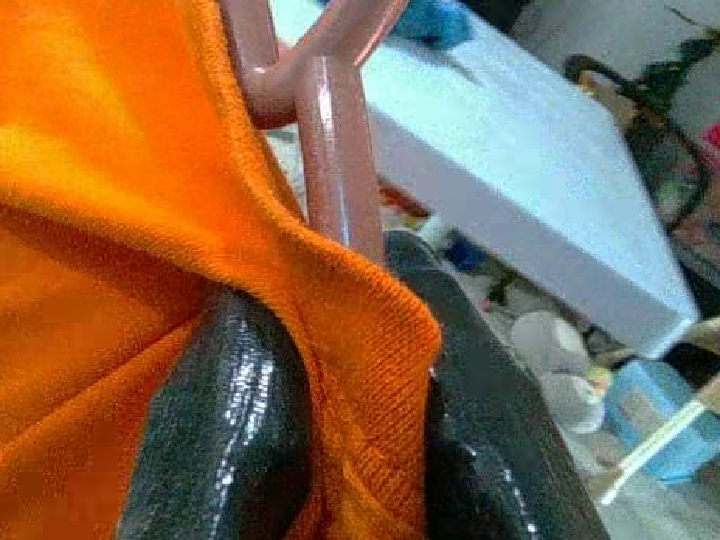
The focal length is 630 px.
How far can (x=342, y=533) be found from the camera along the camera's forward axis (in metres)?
0.062

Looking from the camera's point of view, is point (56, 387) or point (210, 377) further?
point (56, 387)

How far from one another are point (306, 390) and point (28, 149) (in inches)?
2.82

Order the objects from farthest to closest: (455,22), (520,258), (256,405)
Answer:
(455,22) → (520,258) → (256,405)

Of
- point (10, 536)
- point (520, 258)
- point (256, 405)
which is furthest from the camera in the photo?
point (520, 258)

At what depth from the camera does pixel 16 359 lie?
0.348 feet

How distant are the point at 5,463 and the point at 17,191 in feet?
0.140

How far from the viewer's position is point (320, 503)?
0.064 meters

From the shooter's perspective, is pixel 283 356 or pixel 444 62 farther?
pixel 444 62

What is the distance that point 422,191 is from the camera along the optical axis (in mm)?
453

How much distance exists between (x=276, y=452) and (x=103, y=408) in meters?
0.052

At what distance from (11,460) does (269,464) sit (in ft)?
0.205

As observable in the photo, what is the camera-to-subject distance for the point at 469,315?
68mm

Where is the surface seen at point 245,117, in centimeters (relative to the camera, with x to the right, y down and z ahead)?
(-1.4, -1.8, 7.3)

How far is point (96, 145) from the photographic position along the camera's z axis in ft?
0.326

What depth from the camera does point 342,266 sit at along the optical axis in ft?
0.197

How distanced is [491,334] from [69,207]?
6.4cm

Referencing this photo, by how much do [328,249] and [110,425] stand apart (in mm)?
57

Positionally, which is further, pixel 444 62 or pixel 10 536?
pixel 444 62

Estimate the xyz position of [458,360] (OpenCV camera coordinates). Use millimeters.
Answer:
(9, 9, 62)

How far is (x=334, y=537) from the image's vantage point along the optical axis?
0.206ft

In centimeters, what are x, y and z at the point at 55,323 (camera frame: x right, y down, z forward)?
(-5.2, 0.9, 10.3)

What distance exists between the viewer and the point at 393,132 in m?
0.445
